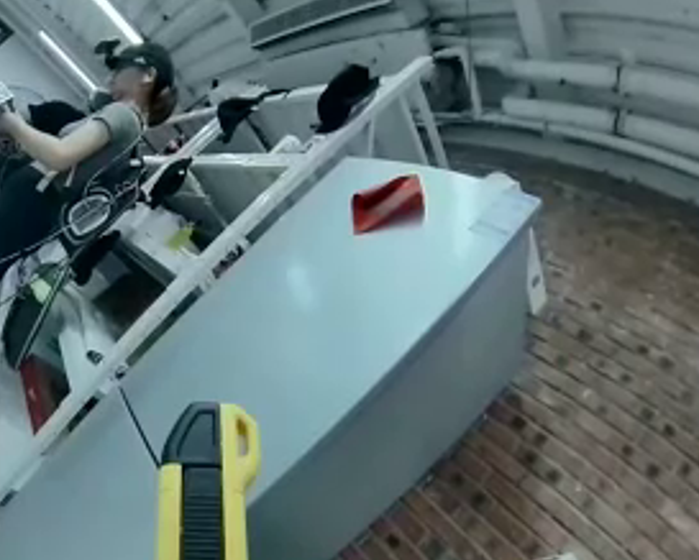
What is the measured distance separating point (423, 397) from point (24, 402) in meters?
1.471

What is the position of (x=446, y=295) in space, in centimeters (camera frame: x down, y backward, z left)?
(2.2, -68.4, -16.1)

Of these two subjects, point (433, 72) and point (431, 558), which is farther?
point (433, 72)

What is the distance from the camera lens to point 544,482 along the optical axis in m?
0.937

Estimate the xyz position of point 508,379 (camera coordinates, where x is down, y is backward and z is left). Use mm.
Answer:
(252, -1092, -448)

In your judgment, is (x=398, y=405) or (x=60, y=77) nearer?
(x=398, y=405)

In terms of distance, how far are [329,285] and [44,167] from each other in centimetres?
96.6

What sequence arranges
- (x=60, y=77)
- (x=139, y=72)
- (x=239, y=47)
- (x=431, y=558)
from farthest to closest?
(x=60, y=77) → (x=239, y=47) → (x=139, y=72) → (x=431, y=558)

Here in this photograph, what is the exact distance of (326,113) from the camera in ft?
3.723

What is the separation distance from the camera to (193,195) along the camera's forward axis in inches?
75.52

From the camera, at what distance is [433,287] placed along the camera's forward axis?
70.0cm

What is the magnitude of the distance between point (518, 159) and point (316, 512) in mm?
1804

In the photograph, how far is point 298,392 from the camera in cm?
63.0

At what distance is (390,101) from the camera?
1.212 metres

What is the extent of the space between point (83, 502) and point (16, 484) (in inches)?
13.32

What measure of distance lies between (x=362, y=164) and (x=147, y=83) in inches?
31.14

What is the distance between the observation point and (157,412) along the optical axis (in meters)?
0.689

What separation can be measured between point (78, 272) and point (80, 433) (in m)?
0.796

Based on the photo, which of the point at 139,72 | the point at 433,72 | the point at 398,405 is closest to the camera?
the point at 398,405

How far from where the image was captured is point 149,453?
2.034ft

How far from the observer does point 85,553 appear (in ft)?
1.603

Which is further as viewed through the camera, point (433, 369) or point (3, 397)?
point (3, 397)

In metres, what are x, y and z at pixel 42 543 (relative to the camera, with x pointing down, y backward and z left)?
(0.560, -0.524, 0.651)
